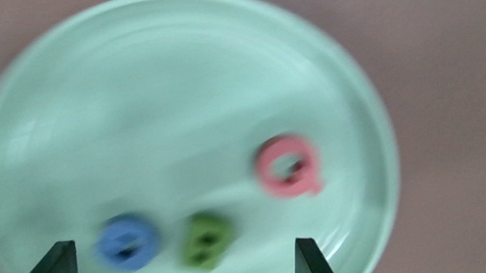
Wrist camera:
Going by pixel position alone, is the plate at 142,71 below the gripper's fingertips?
No.

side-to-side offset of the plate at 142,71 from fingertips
21mm left.

